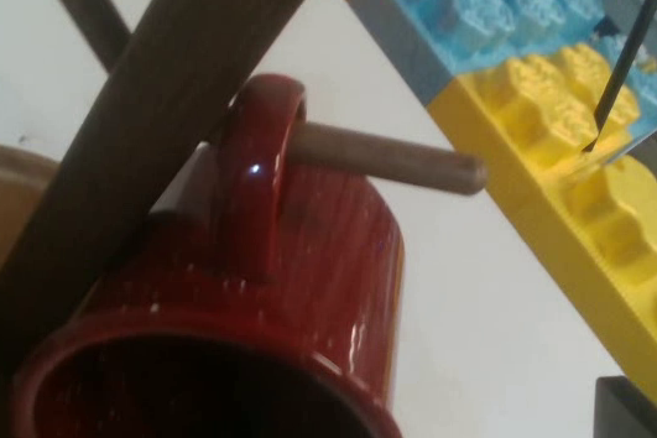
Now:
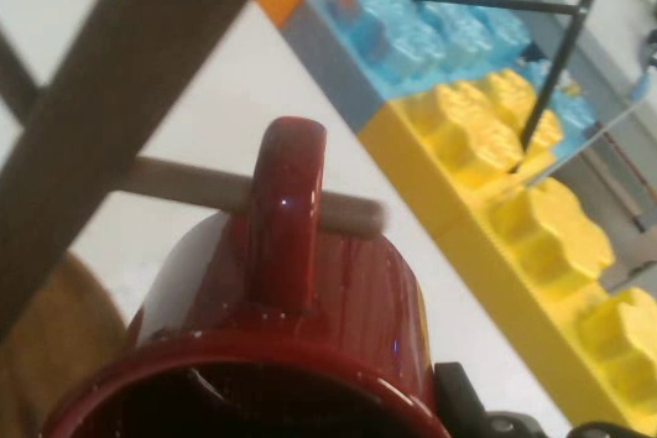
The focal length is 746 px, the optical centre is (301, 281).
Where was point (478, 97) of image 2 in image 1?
[551, 71]
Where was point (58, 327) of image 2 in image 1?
hidden
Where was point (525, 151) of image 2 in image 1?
[600, 128]
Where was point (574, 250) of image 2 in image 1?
[654, 231]
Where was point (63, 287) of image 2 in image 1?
hidden
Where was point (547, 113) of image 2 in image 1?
[624, 89]
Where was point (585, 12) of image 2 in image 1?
out of view
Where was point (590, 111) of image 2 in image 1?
out of view
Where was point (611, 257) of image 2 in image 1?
out of view
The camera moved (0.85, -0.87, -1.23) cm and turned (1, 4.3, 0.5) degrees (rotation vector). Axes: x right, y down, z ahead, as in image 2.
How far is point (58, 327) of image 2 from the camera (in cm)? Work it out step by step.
Same point in image 1: hidden, so can't triangulate
Estimated depth ≈ 29.2 cm
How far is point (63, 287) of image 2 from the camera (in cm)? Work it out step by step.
Same point in image 1: hidden, so can't triangulate
Estimated depth ≈ 30.2 cm
